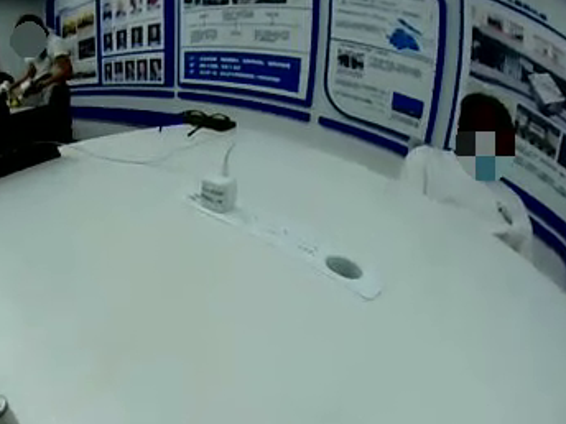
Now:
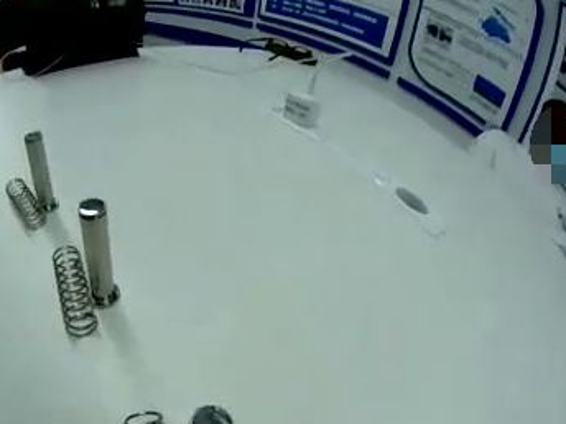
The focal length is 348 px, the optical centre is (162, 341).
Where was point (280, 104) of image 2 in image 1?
[197, 191]
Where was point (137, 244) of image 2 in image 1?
[59, 400]
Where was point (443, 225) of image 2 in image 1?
[380, 284]
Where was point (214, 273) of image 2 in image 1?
[136, 421]
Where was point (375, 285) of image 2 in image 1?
[309, 387]
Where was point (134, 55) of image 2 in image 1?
[56, 156]
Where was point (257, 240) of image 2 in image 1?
[178, 372]
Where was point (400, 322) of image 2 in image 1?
[339, 421]
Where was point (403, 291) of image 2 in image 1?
[341, 383]
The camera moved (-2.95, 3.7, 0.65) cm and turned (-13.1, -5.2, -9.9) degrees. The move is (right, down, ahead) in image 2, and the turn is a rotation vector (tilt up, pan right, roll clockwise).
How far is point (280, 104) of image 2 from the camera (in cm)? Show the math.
Same point in image 1: (197, 191)
Lens distortion: too large to triangulate
Estimated depth ≈ 37.4 cm
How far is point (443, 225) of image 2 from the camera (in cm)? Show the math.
Same point in image 1: (380, 284)
Lens distortion: too large to triangulate
Estimated depth ≈ 25.0 cm
